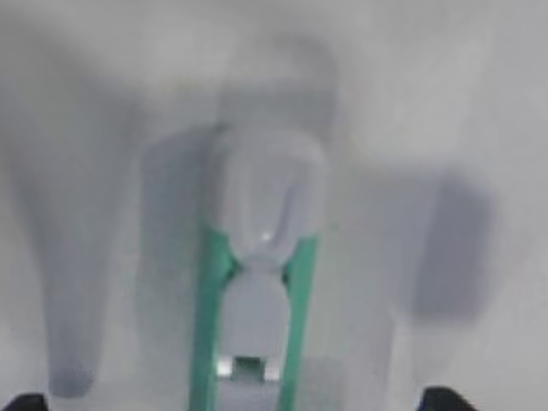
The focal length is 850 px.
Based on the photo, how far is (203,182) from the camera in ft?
0.38

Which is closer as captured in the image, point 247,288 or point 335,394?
point 247,288

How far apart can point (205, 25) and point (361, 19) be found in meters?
0.02

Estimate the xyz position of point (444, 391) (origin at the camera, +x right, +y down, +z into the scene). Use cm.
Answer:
(2.3, 2.5, 11.4)

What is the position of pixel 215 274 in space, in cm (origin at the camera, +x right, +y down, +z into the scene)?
(-0.8, 0.9, 11.1)

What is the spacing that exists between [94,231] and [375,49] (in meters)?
0.04

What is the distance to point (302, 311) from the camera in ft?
0.39

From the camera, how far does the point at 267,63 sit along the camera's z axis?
0.11 metres

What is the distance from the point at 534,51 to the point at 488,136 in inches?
0.48

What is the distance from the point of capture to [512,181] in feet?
0.39

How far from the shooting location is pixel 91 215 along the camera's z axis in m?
0.12

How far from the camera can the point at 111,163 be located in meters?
0.12

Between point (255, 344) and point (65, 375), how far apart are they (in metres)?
0.03

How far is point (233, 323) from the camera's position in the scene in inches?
4.39

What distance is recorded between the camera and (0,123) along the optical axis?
0.11m

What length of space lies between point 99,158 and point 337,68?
0.111ft

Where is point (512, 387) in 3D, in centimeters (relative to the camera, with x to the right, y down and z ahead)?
(3.7, 2.8, 13.3)

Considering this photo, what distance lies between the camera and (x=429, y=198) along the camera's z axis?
12.0 cm

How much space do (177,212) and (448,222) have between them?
3.8 cm
